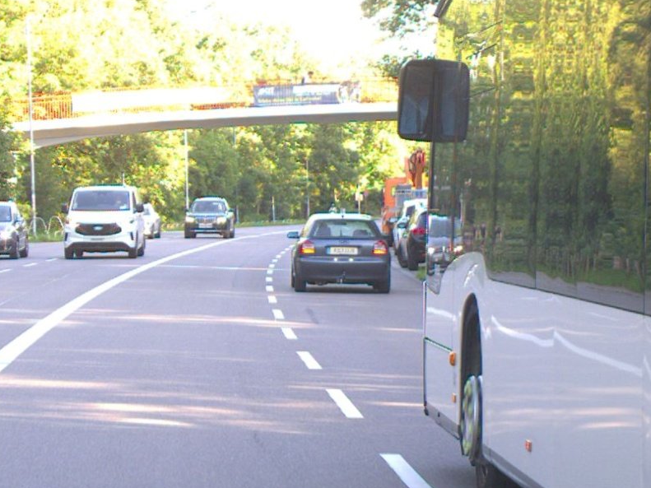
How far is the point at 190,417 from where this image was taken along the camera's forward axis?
790 inches

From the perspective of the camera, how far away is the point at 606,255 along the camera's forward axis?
10899 mm

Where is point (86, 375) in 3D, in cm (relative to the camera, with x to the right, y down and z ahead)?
(-207, 113, 2436)

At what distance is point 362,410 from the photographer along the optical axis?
21.1m

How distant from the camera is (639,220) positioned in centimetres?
975

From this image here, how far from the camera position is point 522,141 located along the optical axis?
13.3 metres

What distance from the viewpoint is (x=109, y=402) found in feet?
69.5

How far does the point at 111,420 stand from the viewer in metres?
19.6

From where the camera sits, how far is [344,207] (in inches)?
1932

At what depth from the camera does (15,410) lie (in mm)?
20236
